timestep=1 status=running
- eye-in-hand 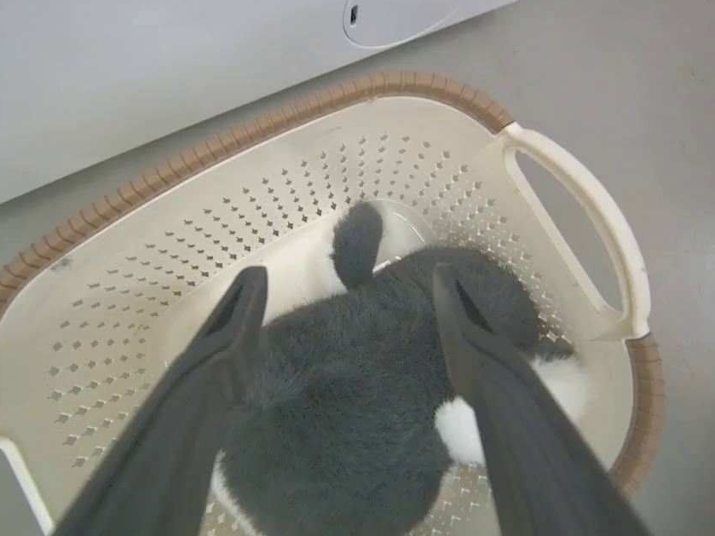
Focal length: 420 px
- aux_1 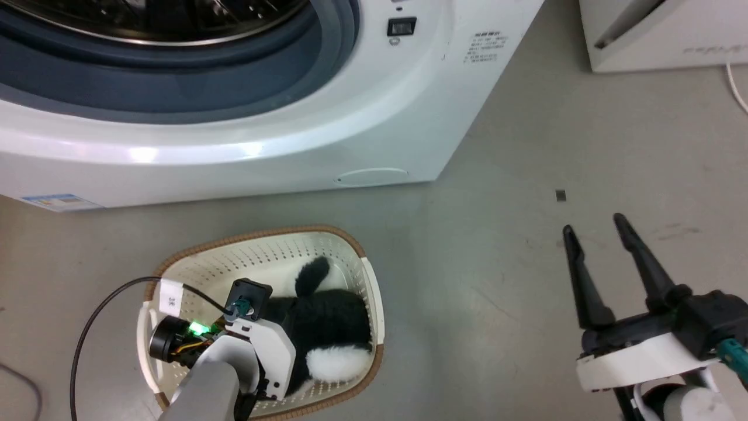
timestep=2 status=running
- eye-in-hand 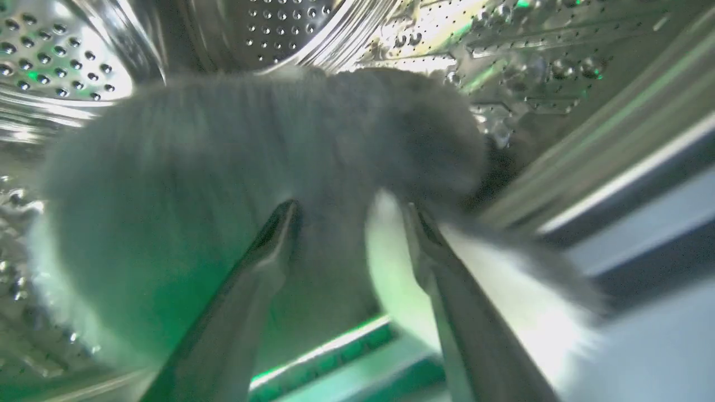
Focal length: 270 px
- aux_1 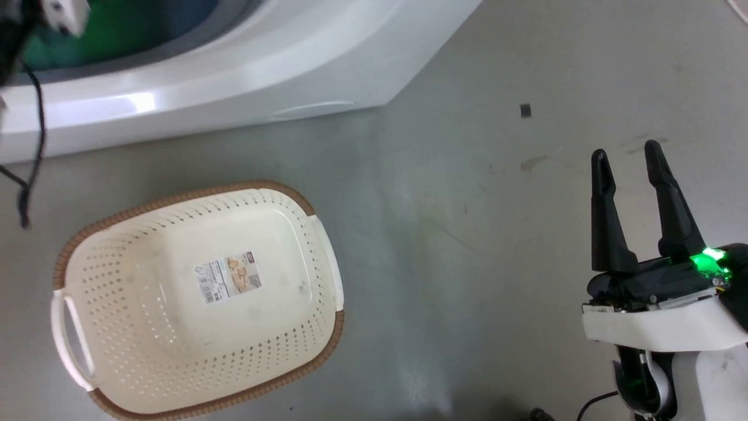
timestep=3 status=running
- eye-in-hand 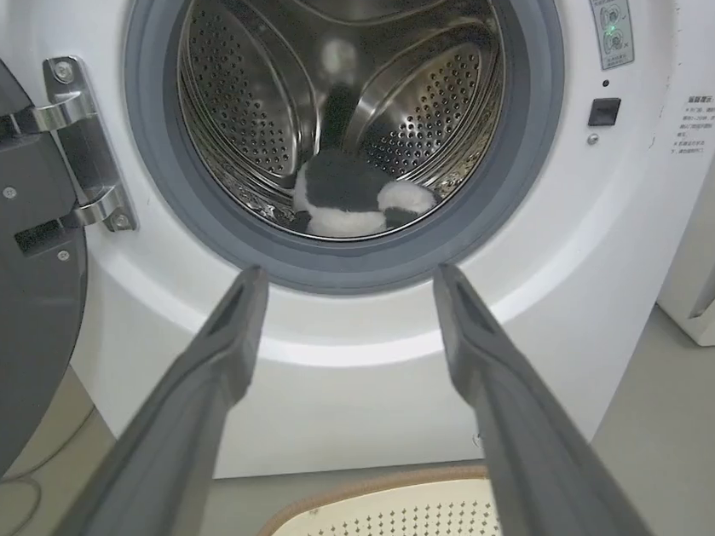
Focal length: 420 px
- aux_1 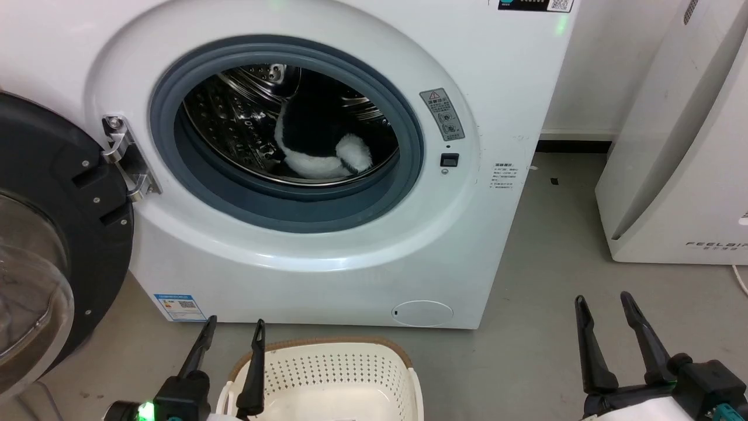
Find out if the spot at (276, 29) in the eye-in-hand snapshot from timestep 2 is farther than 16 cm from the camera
Yes
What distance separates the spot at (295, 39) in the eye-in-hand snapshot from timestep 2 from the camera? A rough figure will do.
Around 32 cm.
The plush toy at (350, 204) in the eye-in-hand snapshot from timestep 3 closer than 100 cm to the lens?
Yes
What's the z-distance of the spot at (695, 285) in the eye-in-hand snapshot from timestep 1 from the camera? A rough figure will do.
Around 36 cm.
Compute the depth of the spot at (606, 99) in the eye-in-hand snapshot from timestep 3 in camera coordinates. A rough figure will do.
The depth is 33 cm.
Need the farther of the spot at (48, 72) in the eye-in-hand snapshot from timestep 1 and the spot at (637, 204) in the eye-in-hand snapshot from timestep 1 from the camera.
The spot at (637, 204) in the eye-in-hand snapshot from timestep 1, I'd say.
